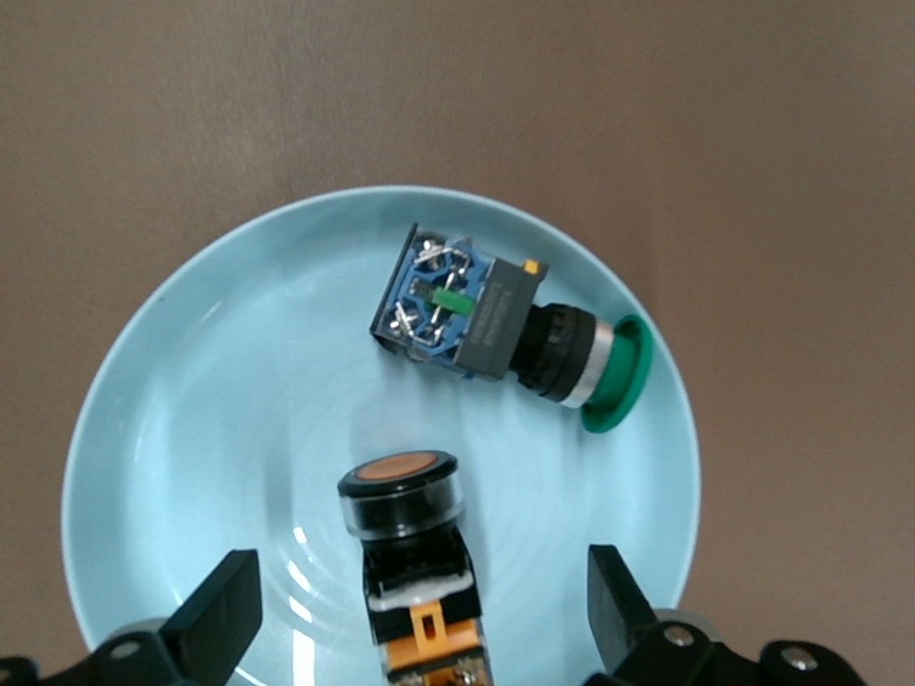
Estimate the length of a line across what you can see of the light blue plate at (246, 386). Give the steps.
Real span ≈ 17.9 cm
Edges: (75, 436), (694, 436)
Span in the image = 694 - 75 = 619 px
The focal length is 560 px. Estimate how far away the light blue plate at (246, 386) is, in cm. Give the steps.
Distance from the camera = focal length × real span / span in the image = 560 × 17.9 / 619 = 16.2 cm
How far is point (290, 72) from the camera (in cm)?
17.3
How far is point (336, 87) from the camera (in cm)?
17.5
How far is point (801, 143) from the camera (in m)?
0.207
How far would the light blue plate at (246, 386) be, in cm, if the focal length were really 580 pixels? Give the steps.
Distance from the camera = focal length × real span / span in the image = 580 × 17.9 / 619 = 16.8 cm
